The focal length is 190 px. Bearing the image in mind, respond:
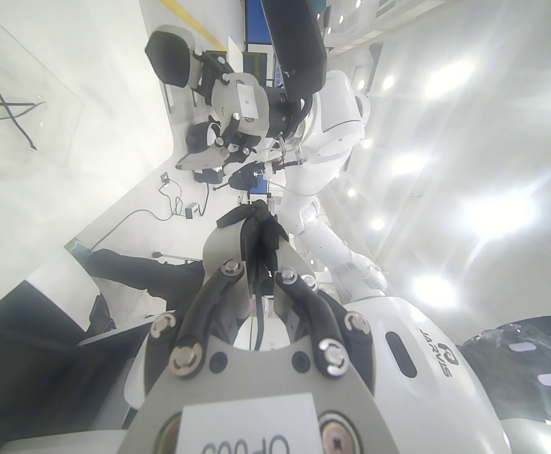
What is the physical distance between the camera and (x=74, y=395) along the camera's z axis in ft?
1.517

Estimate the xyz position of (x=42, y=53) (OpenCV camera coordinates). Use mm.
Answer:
(-271, -210, 234)

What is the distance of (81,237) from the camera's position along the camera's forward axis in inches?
38.91

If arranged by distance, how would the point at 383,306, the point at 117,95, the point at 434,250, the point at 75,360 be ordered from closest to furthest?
1. the point at 117,95
2. the point at 383,306
3. the point at 75,360
4. the point at 434,250

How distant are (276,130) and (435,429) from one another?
0.462 meters

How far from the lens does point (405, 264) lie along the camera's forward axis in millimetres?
3920

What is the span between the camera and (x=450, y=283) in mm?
3218

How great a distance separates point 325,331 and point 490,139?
14.972ft

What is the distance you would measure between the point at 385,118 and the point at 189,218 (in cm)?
489.7

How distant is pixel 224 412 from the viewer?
49 mm

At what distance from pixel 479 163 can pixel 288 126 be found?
14.266ft

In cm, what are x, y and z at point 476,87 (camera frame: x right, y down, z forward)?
(334.6, -217.6, 303.2)

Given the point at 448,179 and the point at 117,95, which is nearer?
the point at 117,95

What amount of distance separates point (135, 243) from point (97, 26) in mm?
1367

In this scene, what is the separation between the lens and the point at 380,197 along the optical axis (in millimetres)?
4496

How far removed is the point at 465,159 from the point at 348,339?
458.0cm

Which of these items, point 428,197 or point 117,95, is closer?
point 117,95

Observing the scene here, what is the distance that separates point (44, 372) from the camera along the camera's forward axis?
461 millimetres

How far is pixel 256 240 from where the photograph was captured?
123 millimetres

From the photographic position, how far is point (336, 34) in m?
5.155

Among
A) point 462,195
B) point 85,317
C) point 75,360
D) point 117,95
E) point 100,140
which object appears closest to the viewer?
point 100,140

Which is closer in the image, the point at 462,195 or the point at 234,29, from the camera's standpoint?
the point at 462,195

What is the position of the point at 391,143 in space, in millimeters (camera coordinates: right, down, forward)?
(2821, -1830, 4297)
